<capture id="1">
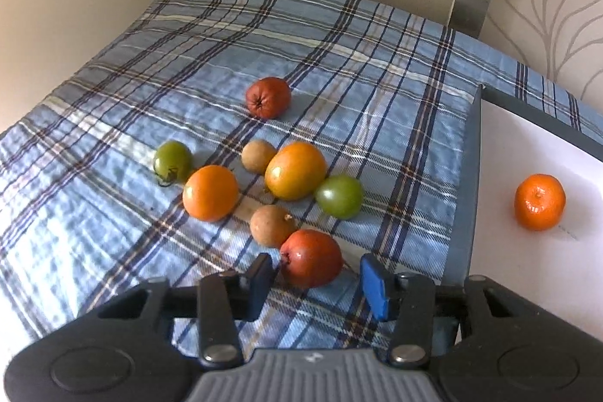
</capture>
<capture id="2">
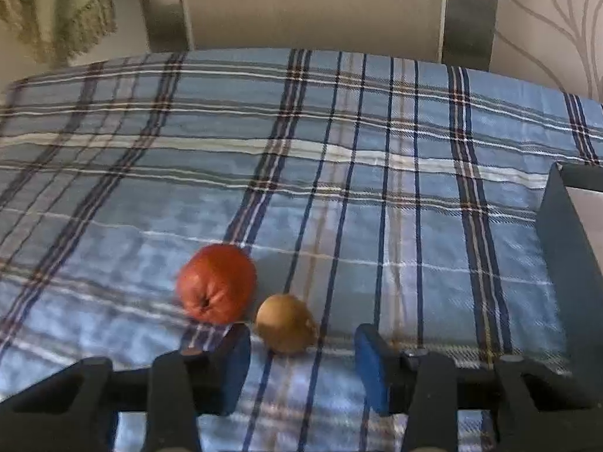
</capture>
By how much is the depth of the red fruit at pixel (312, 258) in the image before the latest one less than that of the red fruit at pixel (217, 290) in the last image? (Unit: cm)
2.6
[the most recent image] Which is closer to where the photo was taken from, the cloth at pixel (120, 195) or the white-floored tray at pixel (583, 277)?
white-floored tray
